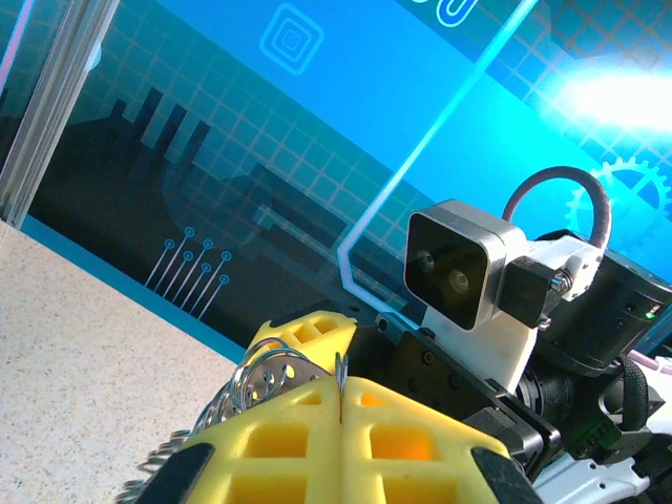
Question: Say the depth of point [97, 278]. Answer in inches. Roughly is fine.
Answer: Around 27 in.

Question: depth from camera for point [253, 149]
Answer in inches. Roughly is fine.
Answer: I'd say 25 in.

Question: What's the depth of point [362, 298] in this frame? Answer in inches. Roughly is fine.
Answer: It's 28 in away.

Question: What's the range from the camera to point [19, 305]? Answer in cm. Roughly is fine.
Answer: About 53 cm from the camera.

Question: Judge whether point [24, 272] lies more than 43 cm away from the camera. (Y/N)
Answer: Y.

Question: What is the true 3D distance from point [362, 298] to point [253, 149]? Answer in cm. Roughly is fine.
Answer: I get 31 cm.

